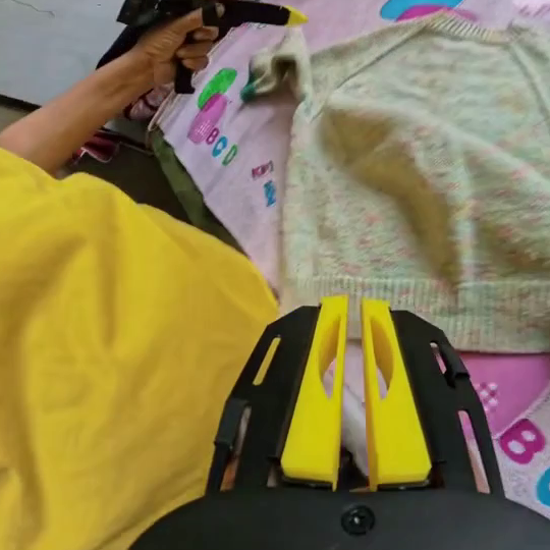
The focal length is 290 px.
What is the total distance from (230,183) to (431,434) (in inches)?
19.23

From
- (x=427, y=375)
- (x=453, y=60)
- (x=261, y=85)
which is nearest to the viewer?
(x=427, y=375)

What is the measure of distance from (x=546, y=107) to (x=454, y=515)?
1.120 feet

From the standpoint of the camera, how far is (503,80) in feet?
0.653

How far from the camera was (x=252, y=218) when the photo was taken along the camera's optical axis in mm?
432

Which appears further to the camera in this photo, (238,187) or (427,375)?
(238,187)

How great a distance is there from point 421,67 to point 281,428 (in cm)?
39.6

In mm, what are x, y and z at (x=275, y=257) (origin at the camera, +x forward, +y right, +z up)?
(385, 0, 24)

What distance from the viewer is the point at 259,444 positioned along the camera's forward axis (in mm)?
63

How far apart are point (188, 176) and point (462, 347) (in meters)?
0.600

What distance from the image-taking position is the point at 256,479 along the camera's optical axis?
5.5 cm

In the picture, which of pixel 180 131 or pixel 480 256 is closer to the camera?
pixel 480 256

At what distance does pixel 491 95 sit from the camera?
208 millimetres

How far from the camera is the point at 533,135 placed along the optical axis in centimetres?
17.9

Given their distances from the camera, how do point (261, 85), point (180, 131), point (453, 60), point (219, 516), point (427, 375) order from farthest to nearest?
point (180, 131), point (261, 85), point (453, 60), point (427, 375), point (219, 516)

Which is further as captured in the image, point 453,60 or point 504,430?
point 453,60

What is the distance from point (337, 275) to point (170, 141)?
0.675 metres

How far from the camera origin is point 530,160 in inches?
7.10

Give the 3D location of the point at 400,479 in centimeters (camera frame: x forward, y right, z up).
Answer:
(4.9, 2.6, -4.6)

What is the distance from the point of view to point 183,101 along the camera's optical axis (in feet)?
2.497

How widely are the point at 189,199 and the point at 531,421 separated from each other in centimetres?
64.0

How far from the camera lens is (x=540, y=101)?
0.172 metres

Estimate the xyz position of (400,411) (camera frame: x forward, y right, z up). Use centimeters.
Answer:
(6.3, 3.1, -3.6)
